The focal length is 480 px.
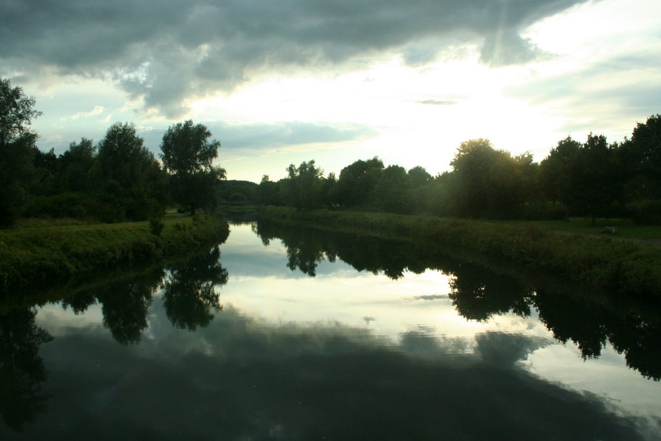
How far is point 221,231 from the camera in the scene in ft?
153

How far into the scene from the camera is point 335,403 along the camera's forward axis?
7.26m

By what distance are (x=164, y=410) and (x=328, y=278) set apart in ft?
45.9

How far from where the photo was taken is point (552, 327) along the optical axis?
12211 mm

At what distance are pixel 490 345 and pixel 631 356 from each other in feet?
9.08

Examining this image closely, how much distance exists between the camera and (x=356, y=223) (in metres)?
58.2

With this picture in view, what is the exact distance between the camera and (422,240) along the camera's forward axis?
1481 inches

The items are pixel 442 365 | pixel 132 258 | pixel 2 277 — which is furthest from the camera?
pixel 132 258

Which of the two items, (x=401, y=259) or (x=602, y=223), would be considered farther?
(x=602, y=223)

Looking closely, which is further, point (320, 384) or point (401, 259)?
point (401, 259)

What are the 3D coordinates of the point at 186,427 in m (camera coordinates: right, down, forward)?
(-1.92, 2.75, 6.45)

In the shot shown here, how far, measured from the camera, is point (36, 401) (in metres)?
7.45

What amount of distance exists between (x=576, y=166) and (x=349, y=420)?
97.6 feet

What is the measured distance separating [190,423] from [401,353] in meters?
4.64

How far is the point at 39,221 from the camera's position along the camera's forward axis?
27.3m

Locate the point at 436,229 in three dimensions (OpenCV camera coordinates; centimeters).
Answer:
(815, 69, 3722)

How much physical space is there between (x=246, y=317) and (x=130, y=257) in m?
13.3

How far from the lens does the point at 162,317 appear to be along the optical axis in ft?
43.4

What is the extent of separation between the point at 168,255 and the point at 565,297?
2093cm

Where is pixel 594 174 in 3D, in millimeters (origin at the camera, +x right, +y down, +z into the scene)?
(16493, -2907, 30328)

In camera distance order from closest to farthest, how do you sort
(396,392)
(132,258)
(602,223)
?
1. (396,392)
2. (132,258)
3. (602,223)

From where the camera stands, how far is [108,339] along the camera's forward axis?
1097 centimetres

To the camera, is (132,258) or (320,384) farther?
(132,258)
